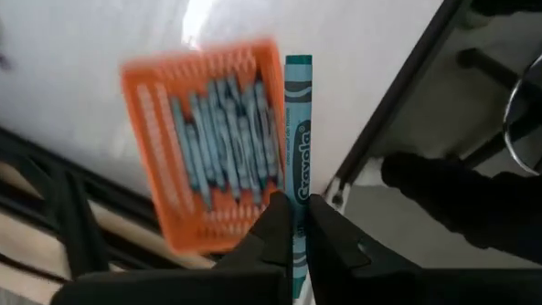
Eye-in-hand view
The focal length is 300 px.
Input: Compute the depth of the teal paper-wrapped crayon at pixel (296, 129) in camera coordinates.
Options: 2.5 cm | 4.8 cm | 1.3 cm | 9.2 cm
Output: 9.2 cm
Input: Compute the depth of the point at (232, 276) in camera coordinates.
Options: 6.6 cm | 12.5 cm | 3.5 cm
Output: 3.5 cm
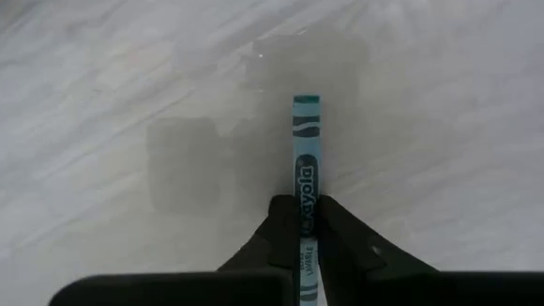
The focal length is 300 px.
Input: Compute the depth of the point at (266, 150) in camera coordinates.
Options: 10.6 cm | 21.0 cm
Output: 10.6 cm
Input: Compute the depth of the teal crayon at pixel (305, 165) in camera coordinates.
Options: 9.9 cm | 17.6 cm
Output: 9.9 cm
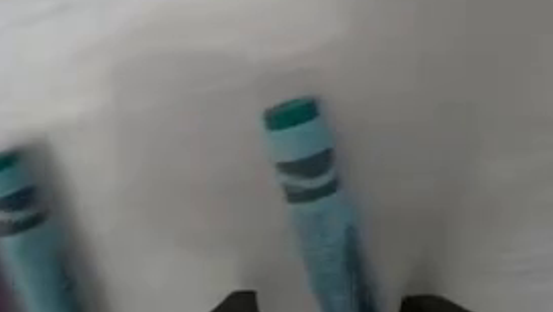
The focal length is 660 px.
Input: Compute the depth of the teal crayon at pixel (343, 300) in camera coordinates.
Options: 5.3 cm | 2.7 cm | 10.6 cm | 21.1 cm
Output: 10.6 cm
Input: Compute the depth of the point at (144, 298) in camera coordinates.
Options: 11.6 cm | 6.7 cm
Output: 11.6 cm
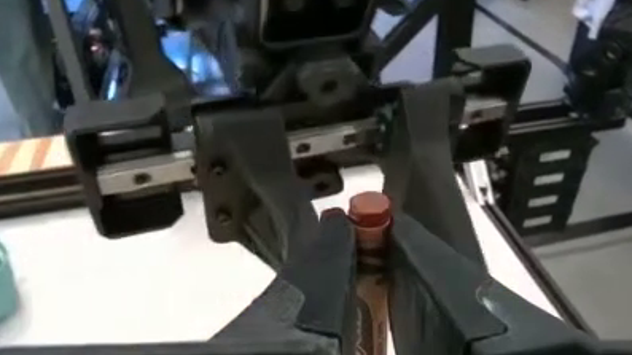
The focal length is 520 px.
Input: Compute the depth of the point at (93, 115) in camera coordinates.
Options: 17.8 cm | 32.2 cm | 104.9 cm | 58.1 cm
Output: 17.8 cm
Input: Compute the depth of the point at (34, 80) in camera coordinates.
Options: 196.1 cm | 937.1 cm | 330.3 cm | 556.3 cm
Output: 196.1 cm
